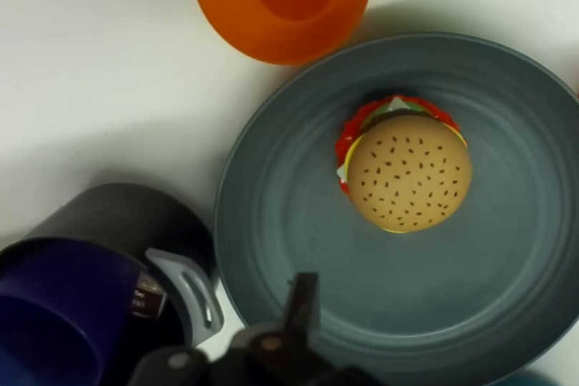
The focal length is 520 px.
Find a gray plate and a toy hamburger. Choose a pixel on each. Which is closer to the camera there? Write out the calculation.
Gray plate: pixel (515, 243), depth ~ 36.4 cm
Toy hamburger: pixel (409, 172), depth ~ 27.1 cm
Comparison: 27.1 < 36.4
Answer: toy hamburger
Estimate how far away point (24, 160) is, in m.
0.335
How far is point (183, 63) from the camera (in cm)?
31.4
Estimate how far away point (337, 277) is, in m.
0.371
